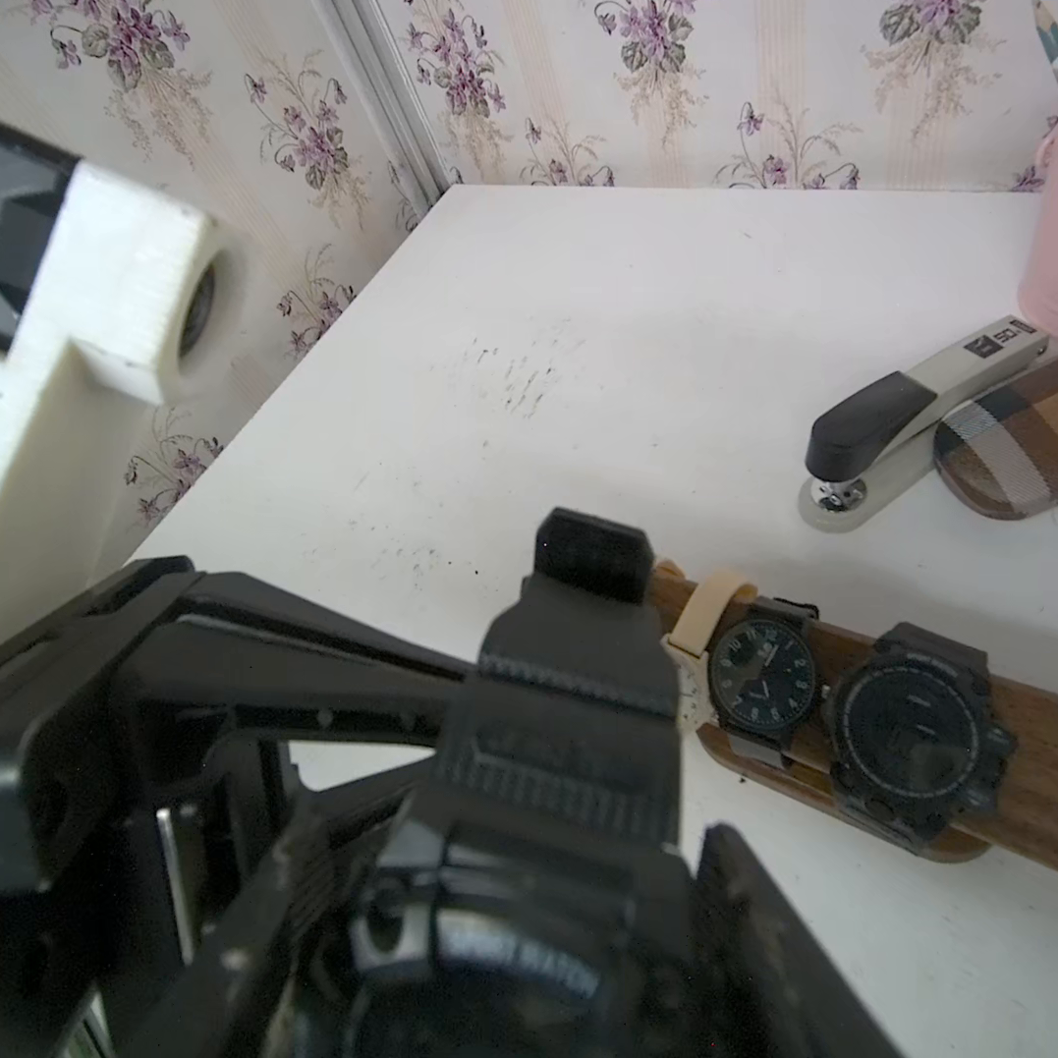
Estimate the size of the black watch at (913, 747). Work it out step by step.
True size ≈ 6.5 cm
Opposite edges: (881, 834), (954, 641)
Size in the image = √((954 − 881)² + (834 − 641)²) = 206 px
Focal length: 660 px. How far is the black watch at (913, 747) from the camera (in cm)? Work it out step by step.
Depth = focal length × true size ÷ size in the image = 660 × 6.5 ÷ 206 = 20.8 cm
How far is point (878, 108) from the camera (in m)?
0.507
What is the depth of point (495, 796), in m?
0.075
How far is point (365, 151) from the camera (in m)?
0.759
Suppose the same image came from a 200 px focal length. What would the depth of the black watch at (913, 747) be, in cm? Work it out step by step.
Depth = focal length × true size ÷ size in the image = 200 × 6.5 ÷ 206 = 6.3 cm
